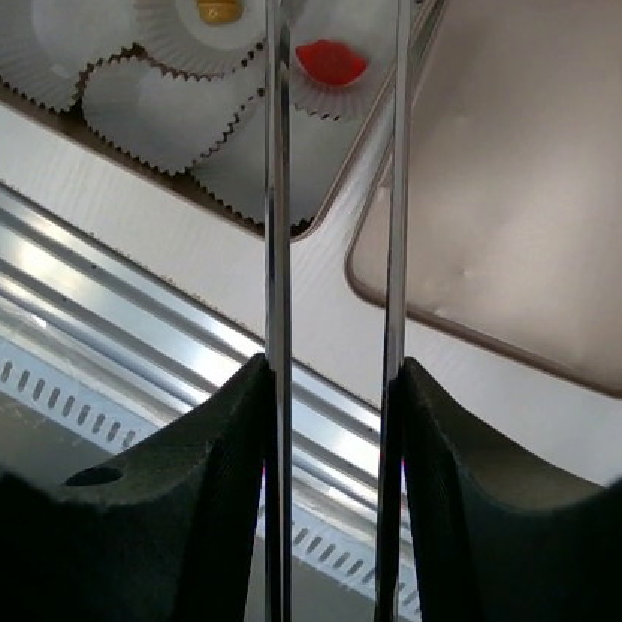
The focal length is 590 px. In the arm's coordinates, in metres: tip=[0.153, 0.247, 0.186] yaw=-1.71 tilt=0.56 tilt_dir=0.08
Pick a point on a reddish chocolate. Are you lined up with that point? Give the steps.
Reddish chocolate: pixel (331, 62)
Going straight down, the gripper lands at: (382, 226)
Error right in the picture ≈ -0.025 m
Error up in the picture ≈ 0.080 m
Picture right, in the arm's axes = (cos(yaw), sin(yaw)) = (cos(-1.71), sin(-1.71)) = (-0.139, -0.990)
Picture up, in the arm's axes = (-sin(yaw), cos(yaw)) = (0.990, -0.139)
Move = error right × picture right + error up × picture up = -0.025 × (-0.139, -0.990) + 0.080 × (0.990, -0.139) = (0.083, 0.014) m
New position = tip + move = (0.153, 0.247) + (0.083, 0.014) = (0.236, 0.261) m
Distance to move = √(0.083² + 0.014²) = 0.084 m
Lined up (within 0.02 m)? 0.084 ≥ 0.02, so no
